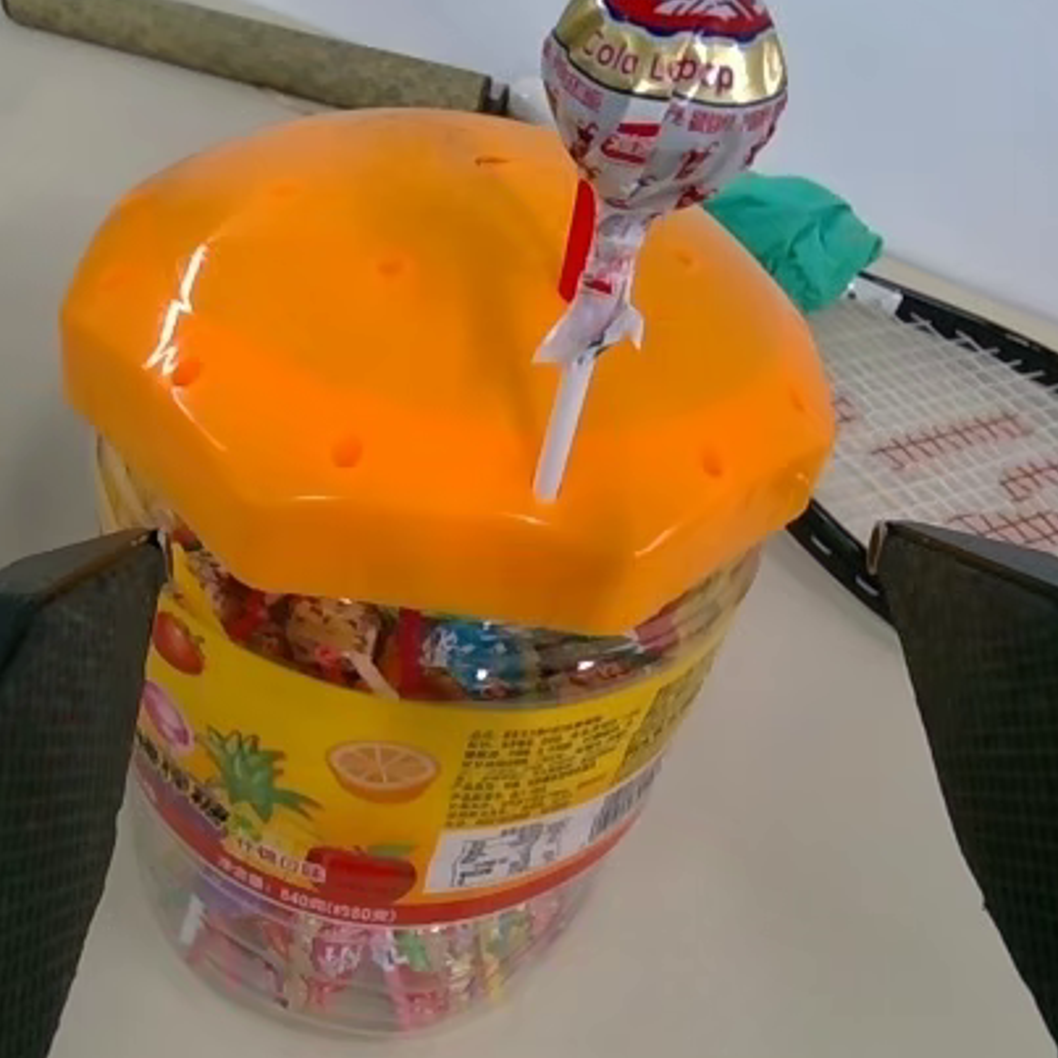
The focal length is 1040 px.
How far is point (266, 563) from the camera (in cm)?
16.3
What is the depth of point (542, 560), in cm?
15.9
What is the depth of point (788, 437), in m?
0.178
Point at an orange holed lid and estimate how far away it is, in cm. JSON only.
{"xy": [418, 353], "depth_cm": 16.3}
